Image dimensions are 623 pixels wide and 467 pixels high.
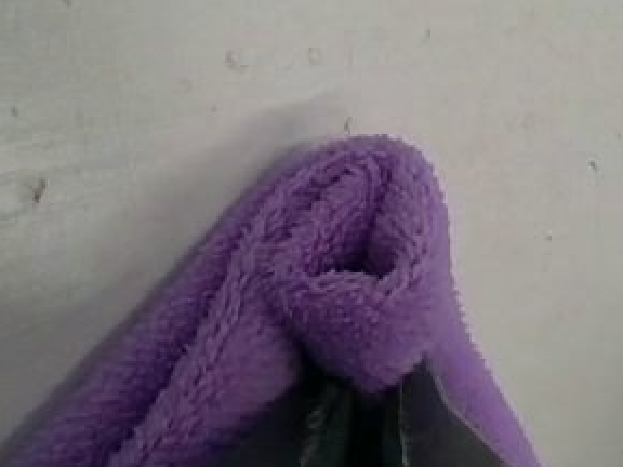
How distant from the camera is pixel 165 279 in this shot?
5.00 inches

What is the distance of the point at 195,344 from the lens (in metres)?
0.12

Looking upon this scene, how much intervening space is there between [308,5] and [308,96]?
15 mm

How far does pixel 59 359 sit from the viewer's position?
116mm

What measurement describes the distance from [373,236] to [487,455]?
0.04 metres

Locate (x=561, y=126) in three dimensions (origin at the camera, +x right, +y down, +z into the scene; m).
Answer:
(0.067, -0.029, 0.219)

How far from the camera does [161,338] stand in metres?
0.12

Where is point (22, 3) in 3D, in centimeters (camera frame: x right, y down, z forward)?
(-3.4, -2.7, 10.4)

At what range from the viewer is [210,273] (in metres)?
0.13

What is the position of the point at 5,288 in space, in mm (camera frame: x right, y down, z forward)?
(-37, 7, 108)

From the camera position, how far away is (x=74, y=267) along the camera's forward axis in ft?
0.38

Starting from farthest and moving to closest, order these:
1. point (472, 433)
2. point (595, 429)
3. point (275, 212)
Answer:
point (595, 429) > point (275, 212) > point (472, 433)

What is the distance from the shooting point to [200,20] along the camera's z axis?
0.405 feet

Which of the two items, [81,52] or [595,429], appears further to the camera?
[595,429]

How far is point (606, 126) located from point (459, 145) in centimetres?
8.4

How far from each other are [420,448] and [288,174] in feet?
0.19

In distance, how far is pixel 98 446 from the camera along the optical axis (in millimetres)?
114

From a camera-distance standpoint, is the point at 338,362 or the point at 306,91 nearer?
the point at 338,362

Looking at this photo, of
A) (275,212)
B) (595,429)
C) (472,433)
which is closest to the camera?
(472,433)

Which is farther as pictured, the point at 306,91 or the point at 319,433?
the point at 306,91

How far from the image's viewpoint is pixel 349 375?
11.7 centimetres

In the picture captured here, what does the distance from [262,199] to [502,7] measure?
0.285 feet

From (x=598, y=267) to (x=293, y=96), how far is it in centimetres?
15.0
